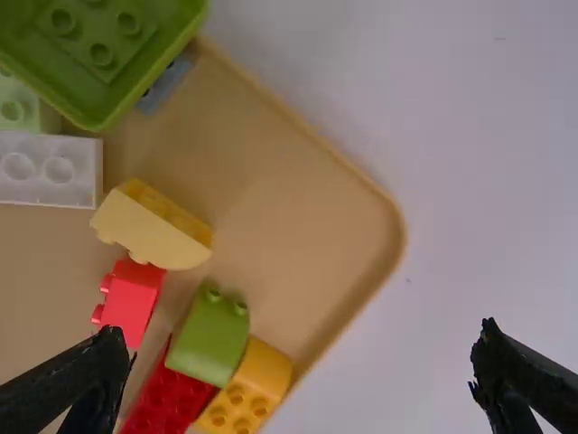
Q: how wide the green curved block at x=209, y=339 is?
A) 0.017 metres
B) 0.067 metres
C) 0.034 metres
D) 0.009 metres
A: C)
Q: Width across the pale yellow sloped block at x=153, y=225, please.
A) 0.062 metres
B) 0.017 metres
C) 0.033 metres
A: C)
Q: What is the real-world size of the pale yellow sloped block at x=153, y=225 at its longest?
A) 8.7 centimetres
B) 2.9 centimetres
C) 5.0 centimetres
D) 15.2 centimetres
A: C)
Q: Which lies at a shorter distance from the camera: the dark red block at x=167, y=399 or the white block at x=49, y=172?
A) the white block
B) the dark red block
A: A)
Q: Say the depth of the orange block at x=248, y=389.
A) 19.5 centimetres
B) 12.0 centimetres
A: A)
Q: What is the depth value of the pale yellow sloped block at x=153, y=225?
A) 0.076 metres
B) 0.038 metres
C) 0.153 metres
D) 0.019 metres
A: C)
